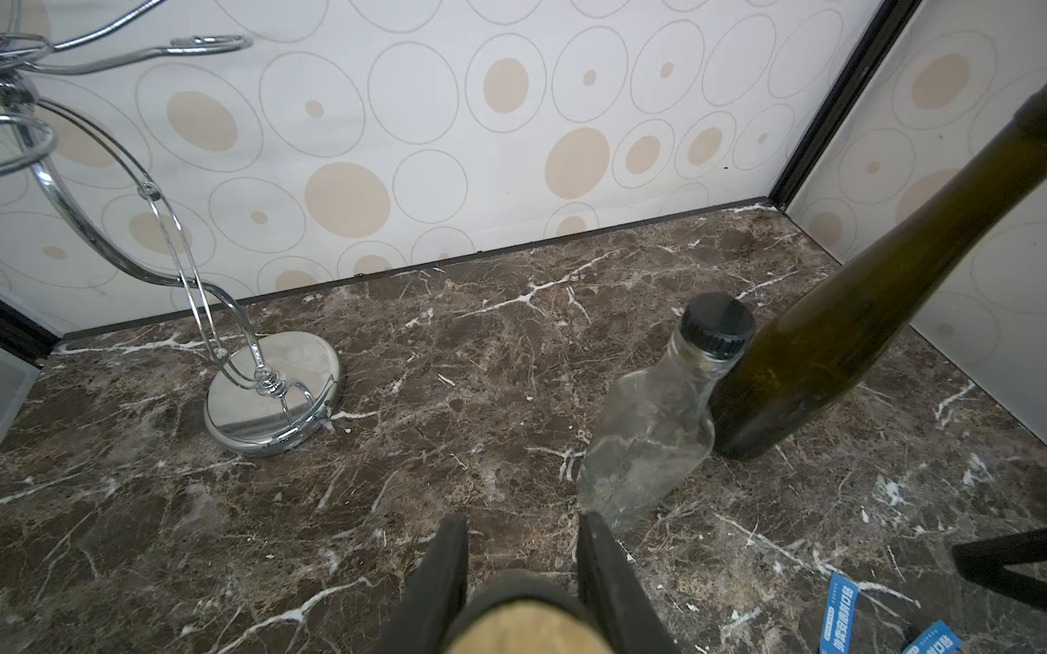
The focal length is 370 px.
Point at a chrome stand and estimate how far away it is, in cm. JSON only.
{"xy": [266, 410], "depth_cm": 39.8}
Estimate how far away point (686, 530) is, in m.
0.35
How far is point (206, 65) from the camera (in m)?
0.36
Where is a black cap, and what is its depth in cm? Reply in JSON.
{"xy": [717, 323], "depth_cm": 15.6}
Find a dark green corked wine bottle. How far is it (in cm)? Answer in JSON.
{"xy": [816, 348], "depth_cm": 27.1}
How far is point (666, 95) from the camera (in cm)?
51.8
